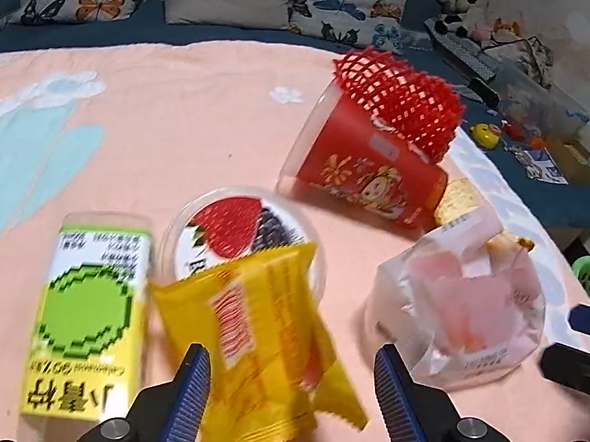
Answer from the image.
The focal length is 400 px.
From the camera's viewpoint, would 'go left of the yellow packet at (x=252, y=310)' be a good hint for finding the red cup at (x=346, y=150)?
No.
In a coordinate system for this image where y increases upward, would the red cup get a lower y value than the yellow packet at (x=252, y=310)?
No.
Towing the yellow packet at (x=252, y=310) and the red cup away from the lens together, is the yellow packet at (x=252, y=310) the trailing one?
Yes.
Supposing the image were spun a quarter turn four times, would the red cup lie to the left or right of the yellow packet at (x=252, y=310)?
Right.
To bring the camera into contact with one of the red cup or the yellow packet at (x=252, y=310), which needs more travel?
The red cup.
